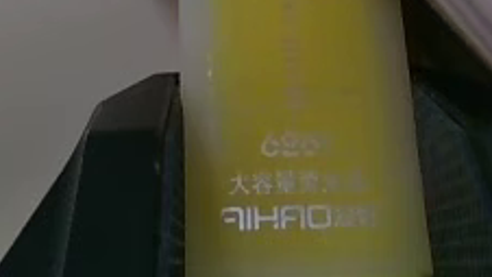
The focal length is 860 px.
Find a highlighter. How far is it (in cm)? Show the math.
Position in the image: (299, 166)
Edge pixels: (184, 53), (406, 47)
Size in the image = √((406 - 184)² + (53 - 47)²) = 222 px
Physical size ≈ 2.2 cm
Depth = focal length × physical size / size in the image = 860 × 2.2 / 222 = 8.5 cm
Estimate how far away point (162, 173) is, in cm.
7.3
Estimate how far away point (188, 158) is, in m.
0.08
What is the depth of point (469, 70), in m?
0.08
